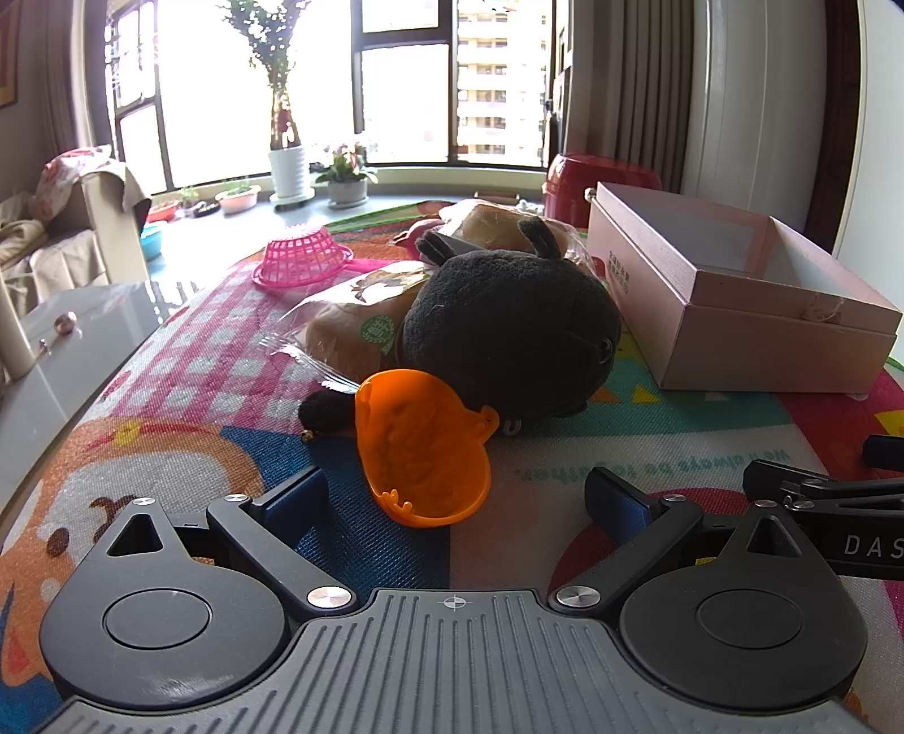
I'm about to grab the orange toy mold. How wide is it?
Approximately 1.8 in.
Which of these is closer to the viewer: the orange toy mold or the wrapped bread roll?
The orange toy mold.
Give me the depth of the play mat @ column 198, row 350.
Approximately 8.7 in.
